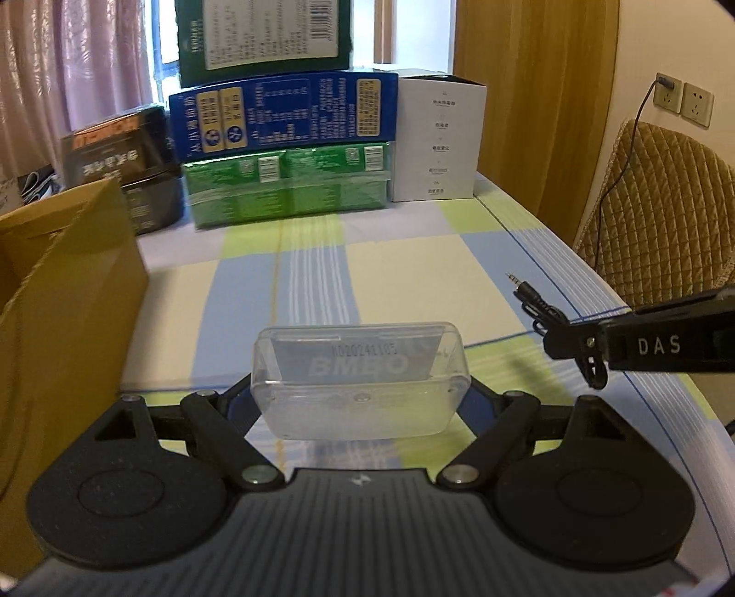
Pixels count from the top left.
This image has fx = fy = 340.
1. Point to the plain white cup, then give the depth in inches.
not in this picture
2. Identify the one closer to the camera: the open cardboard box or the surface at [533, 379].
the open cardboard box
